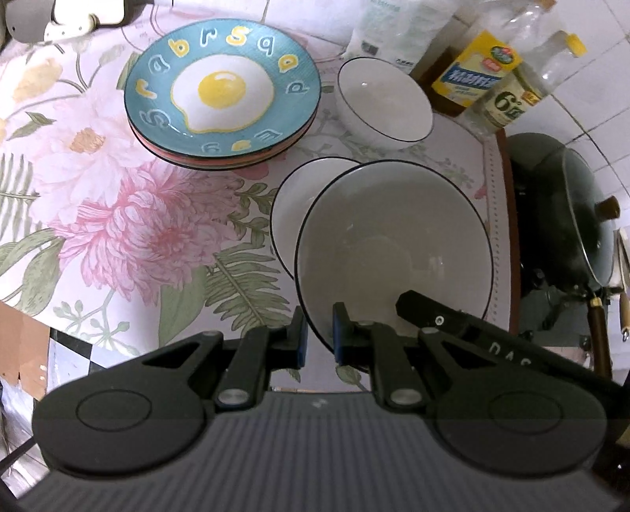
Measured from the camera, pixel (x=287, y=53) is 0.275 m away.
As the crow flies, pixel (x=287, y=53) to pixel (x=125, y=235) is 0.251 m.
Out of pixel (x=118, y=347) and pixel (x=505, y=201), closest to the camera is pixel (x=118, y=347).
